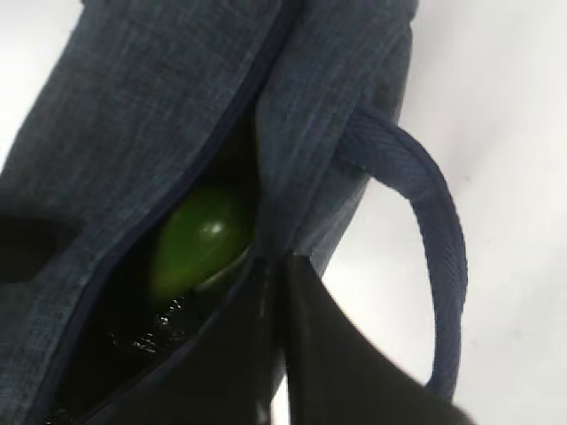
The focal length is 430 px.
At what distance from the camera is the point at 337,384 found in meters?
0.065

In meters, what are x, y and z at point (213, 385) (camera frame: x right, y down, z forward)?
(-0.011, 0.028, 0.065)

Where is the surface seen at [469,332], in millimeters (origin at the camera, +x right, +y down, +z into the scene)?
(137, 102, 328)

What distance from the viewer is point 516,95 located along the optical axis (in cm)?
31.9

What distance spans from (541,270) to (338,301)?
150mm

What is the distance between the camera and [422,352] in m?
0.330

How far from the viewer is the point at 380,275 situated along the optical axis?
0.330 m

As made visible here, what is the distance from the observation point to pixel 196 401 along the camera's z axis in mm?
60

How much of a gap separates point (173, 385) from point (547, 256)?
33.2 centimetres

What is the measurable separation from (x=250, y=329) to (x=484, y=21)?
1.048 ft

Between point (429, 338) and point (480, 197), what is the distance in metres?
0.113

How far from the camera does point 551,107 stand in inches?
12.51

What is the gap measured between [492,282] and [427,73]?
0.531ft

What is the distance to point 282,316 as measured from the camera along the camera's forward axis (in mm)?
109

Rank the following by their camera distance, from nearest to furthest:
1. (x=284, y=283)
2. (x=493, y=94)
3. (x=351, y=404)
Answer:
(x=351, y=404)
(x=284, y=283)
(x=493, y=94)

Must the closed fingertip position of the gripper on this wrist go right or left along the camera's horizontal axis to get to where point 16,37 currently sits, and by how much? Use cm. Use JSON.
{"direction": "left", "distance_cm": 20.5}

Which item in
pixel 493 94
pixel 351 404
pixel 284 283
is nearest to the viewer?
pixel 351 404

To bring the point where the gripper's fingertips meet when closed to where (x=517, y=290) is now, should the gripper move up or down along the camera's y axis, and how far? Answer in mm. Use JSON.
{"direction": "down", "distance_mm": 45}

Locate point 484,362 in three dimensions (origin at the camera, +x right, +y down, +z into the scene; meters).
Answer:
(0.148, 0.125, 0.328)

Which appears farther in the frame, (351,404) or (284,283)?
(284,283)

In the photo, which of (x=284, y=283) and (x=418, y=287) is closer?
(x=284, y=283)

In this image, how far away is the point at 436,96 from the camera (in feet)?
1.056

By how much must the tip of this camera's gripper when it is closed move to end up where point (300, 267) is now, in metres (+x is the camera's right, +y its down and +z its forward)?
(0.005, -0.008, -0.013)

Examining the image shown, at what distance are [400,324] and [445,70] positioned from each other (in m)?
0.192

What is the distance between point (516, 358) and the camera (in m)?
0.326

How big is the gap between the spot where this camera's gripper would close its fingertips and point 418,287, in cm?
23.5
